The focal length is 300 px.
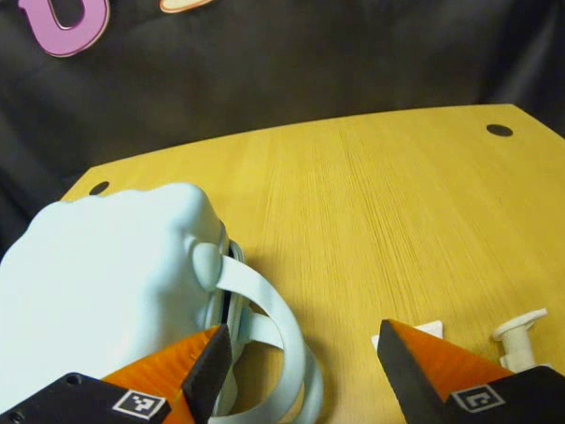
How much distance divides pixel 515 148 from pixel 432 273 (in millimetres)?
319

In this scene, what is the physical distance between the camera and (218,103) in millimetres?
570

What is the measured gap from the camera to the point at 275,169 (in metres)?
0.455

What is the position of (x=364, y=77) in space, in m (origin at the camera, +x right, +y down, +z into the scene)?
(0.161, -0.303, 0.524)

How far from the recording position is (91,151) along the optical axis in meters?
0.653

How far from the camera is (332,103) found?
568 mm

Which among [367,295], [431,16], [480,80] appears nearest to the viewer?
[367,295]

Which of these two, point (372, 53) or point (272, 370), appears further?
point (372, 53)

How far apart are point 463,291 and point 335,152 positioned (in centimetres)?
31.1

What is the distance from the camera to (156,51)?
0.478 meters

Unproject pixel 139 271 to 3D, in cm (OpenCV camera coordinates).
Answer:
(-7.9, 3.7, 14.9)

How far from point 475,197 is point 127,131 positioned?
704mm

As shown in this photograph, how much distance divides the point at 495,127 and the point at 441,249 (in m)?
0.358

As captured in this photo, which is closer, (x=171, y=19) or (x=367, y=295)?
(x=367, y=295)

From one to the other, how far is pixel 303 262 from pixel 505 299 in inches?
8.08

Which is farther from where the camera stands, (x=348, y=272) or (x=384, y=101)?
(x=384, y=101)

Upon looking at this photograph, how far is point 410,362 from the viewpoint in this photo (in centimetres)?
10.0

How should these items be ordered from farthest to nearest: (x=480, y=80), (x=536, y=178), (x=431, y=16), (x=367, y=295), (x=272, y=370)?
1. (x=480, y=80)
2. (x=431, y=16)
3. (x=536, y=178)
4. (x=367, y=295)
5. (x=272, y=370)

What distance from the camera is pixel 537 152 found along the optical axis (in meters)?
0.348

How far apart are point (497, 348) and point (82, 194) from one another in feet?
2.496

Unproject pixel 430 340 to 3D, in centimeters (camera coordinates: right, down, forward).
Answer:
(6.5, 6.6, 11.0)

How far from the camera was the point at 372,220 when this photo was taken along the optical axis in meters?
0.325

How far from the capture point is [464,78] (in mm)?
507
